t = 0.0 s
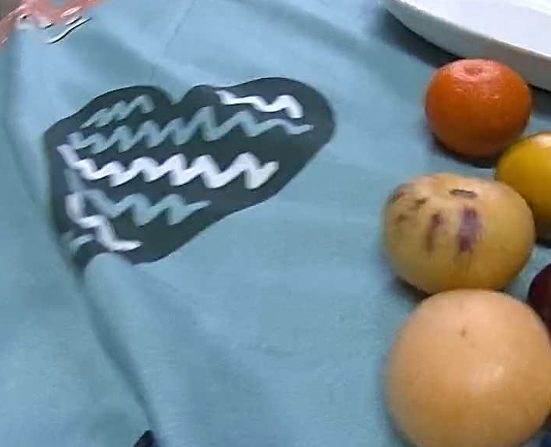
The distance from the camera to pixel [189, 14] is 333 mm.
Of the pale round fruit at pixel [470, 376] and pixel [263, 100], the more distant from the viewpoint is pixel [263, 100].
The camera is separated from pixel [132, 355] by 133 mm.
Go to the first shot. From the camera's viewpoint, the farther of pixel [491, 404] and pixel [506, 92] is pixel [506, 92].
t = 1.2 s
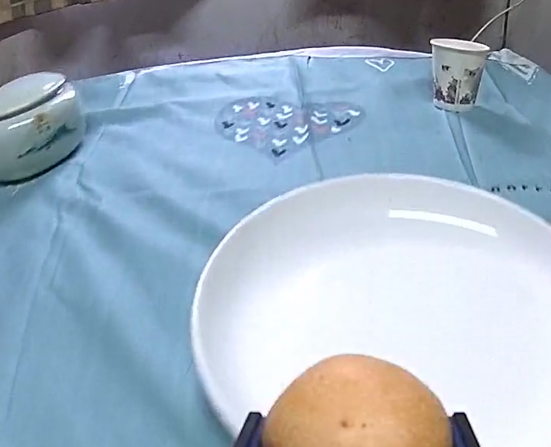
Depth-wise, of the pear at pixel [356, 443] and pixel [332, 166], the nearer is the pear at pixel [356, 443].
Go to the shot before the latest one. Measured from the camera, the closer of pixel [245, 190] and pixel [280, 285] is pixel [280, 285].
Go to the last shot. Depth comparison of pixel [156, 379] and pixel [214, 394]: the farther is pixel [156, 379].
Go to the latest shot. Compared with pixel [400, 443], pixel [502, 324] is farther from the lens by 178 mm.
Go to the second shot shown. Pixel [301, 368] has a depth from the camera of 252 mm.
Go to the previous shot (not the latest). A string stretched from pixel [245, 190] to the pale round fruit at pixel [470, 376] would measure 114 mm.
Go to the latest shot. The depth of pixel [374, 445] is 88 mm.
